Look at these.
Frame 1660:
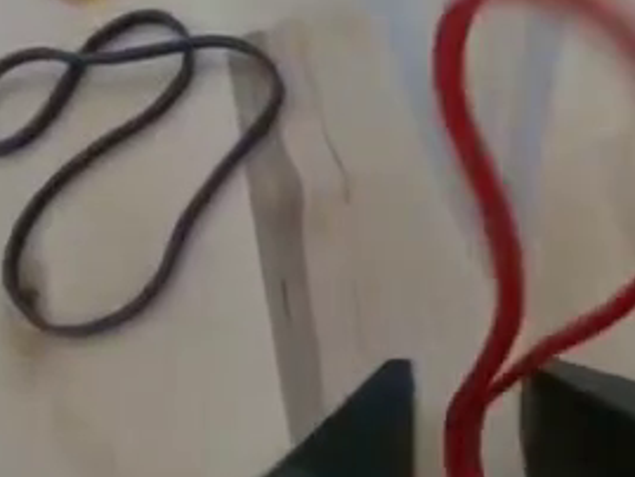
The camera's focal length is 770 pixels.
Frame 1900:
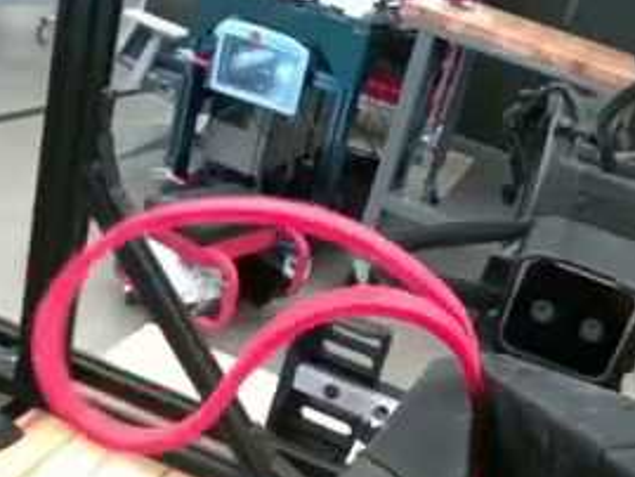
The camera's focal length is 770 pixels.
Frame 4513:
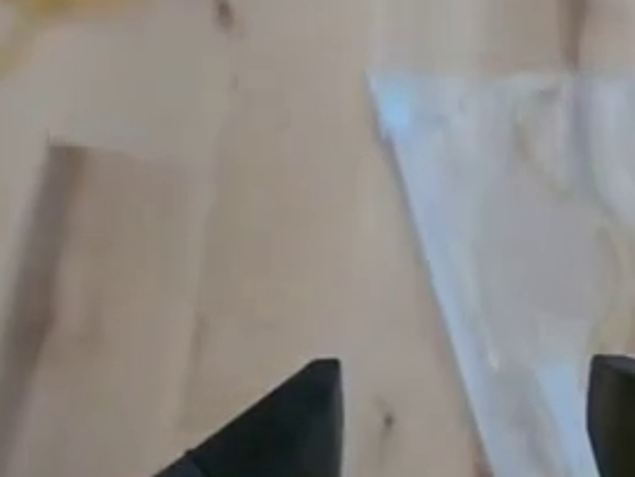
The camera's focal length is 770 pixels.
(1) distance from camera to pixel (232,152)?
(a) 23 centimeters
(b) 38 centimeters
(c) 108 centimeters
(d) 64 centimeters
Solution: (a) 23 centimeters
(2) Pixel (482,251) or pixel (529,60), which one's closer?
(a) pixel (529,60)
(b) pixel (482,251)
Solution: (b) pixel (482,251)
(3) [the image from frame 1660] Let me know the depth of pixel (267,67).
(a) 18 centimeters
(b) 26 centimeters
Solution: (a) 18 centimeters
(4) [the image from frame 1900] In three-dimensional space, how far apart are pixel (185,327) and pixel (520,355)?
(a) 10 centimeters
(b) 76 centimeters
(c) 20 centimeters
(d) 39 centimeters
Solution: (d) 39 centimeters
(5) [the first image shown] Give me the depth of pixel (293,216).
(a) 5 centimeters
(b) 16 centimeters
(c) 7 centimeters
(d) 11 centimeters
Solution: (b) 16 centimeters
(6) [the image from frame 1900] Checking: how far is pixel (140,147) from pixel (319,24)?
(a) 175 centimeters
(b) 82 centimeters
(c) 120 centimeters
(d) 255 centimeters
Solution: (c) 120 centimeters
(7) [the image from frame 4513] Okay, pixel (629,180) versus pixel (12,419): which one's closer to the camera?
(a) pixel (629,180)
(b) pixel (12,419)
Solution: (b) pixel (12,419)
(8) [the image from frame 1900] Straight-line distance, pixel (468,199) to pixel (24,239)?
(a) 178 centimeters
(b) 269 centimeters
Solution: (a) 178 centimeters
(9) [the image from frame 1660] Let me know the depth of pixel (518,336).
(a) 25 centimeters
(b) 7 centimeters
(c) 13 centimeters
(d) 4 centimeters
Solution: (c) 13 centimeters
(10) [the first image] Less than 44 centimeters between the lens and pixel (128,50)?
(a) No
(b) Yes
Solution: (b) Yes
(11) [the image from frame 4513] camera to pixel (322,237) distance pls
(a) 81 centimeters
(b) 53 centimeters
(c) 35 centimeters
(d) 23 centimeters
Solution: (d) 23 centimeters
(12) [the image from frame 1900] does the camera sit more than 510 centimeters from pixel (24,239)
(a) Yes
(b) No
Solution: (b) No
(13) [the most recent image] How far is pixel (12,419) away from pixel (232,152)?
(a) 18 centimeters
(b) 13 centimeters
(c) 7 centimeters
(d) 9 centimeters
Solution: (d) 9 centimeters
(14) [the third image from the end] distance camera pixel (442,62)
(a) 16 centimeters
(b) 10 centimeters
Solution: (a) 16 centimeters
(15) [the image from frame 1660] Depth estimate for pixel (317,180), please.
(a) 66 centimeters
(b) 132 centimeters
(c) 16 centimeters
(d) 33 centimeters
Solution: (c) 16 centimeters
